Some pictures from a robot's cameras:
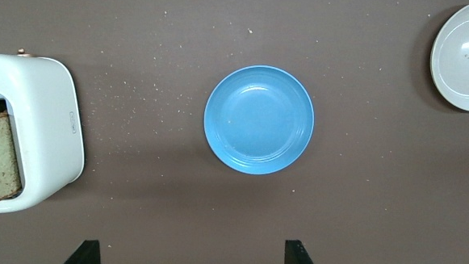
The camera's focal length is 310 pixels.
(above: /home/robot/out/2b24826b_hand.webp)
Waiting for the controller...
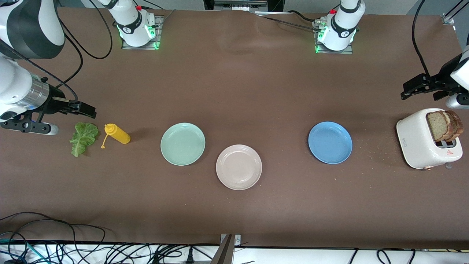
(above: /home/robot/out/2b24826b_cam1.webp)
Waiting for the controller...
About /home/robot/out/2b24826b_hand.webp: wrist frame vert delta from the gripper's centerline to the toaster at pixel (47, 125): 4.1 centimeters up
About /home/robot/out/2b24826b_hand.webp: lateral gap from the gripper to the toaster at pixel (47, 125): 23.4 centimeters to the left
